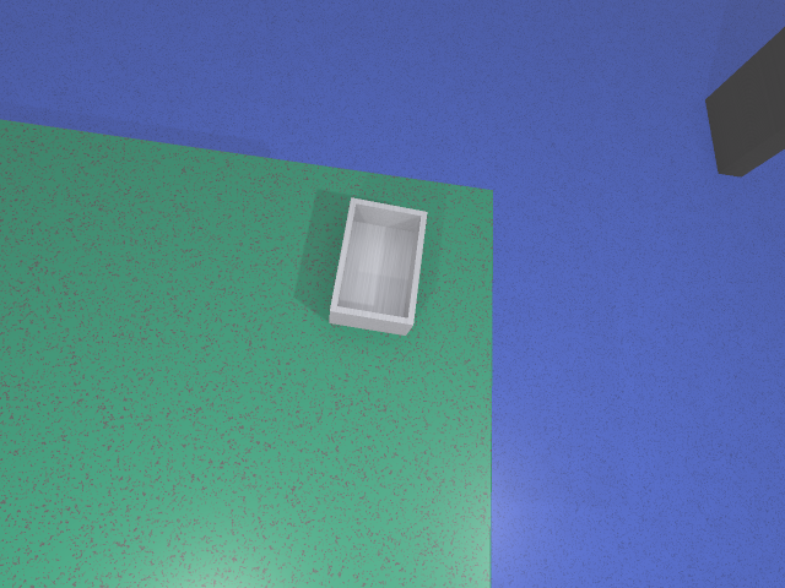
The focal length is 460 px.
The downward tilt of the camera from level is 70 deg.
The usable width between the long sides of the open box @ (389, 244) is 88 mm.
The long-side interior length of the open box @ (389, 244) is 144 mm.
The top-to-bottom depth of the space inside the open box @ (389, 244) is 50 mm.
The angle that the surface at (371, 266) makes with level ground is 0 deg.
